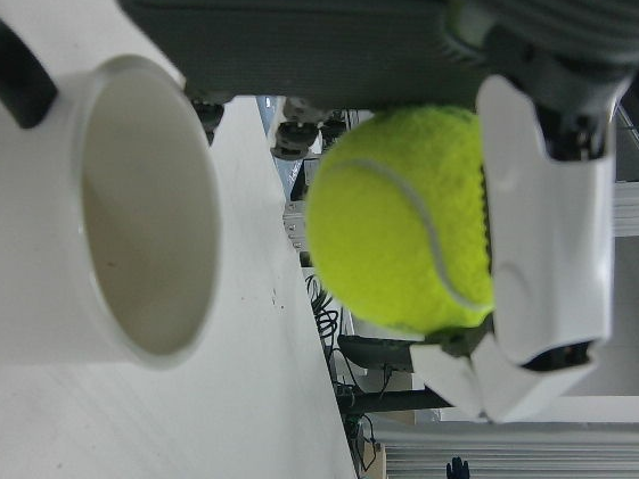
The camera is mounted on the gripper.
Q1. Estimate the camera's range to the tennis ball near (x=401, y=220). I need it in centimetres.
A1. Depth: 10.4 cm.

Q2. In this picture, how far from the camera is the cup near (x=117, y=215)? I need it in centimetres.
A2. Close to 20.2 cm.

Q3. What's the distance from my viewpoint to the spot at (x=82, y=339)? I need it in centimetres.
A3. I'd estimate 14.8 cm.

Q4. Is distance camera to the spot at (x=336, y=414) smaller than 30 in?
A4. no

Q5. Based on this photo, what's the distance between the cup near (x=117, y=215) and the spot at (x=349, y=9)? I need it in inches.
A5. Straight line: 6.0 in.

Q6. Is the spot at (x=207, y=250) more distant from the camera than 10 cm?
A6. yes

